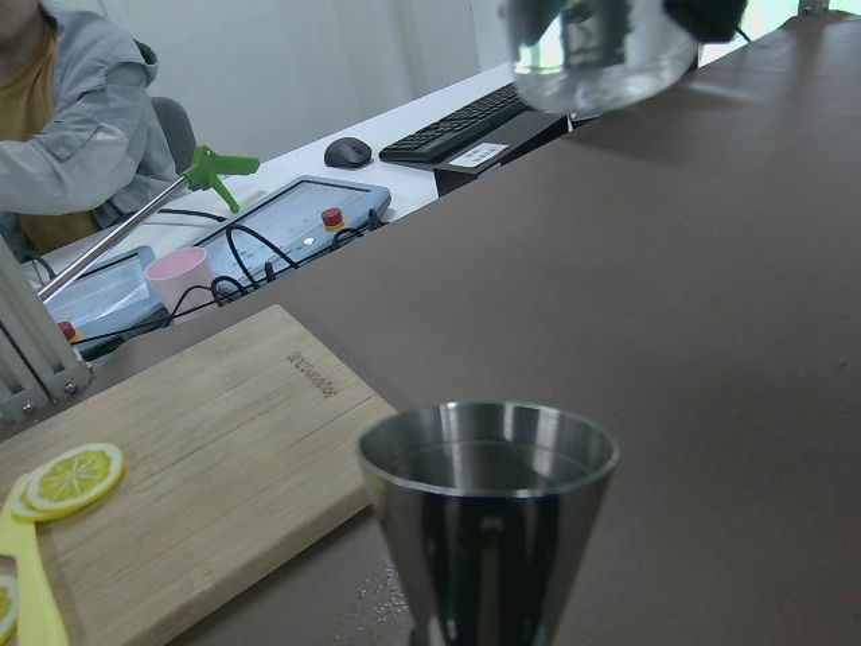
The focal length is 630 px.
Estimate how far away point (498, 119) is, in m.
1.17
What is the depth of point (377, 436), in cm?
18.7
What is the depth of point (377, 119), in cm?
140.4
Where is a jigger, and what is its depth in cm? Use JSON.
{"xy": [487, 505], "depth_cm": 14.3}
